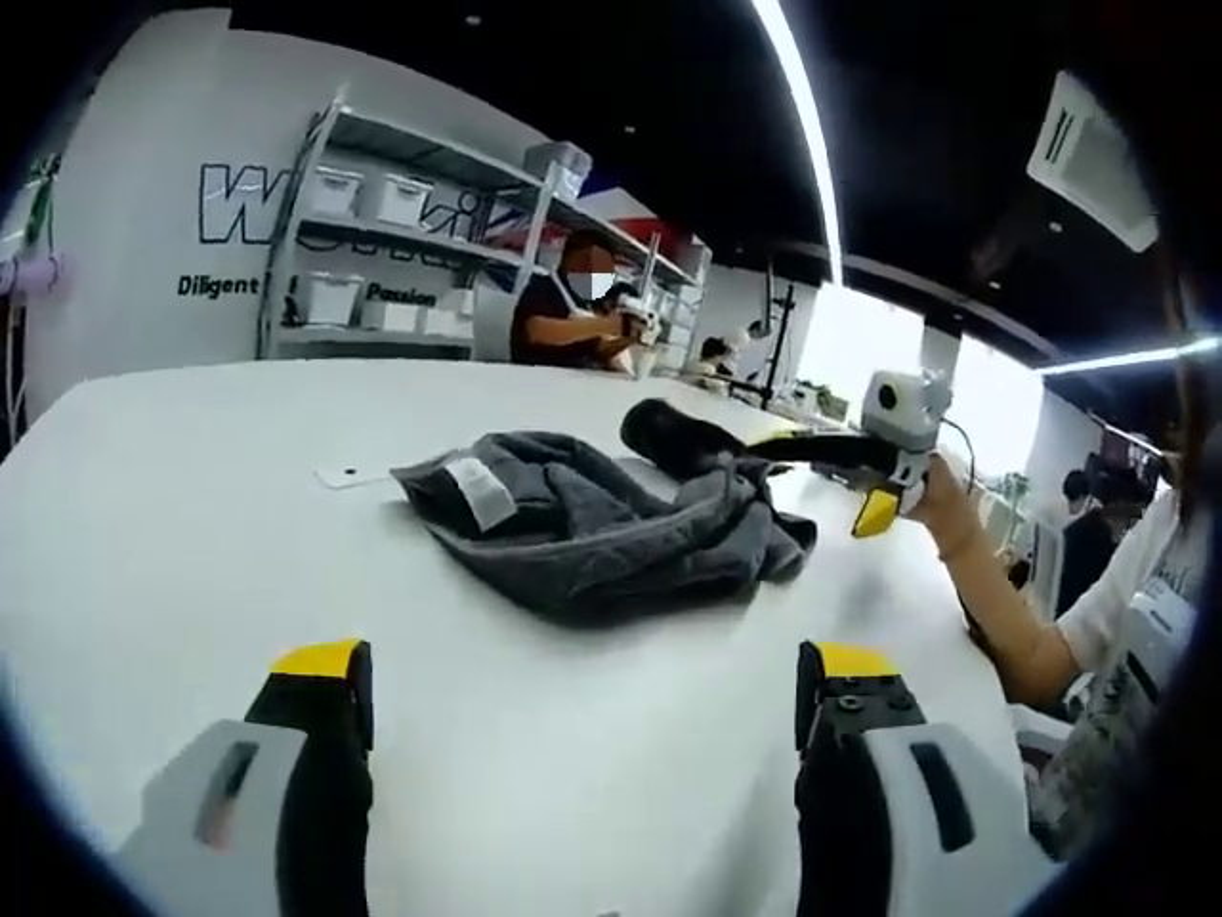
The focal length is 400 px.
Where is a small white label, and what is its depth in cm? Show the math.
Location: (489, 501)
Opposite edges: (464, 458), (500, 520)
Size in pixels = √((500 − 464)² + (520 − 458)²) = 72 px
Real size ≈ 4.9 cm
Distance from the camera = focal length × real size / size in pixels = 400 × 4.9 / 72 = 27.2 cm
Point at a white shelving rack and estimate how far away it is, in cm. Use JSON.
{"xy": [396, 144], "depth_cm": 148.6}
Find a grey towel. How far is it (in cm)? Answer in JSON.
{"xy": [537, 511], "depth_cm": 28.1}
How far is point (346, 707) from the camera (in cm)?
6.5
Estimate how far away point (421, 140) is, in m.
1.465
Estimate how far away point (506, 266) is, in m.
2.770
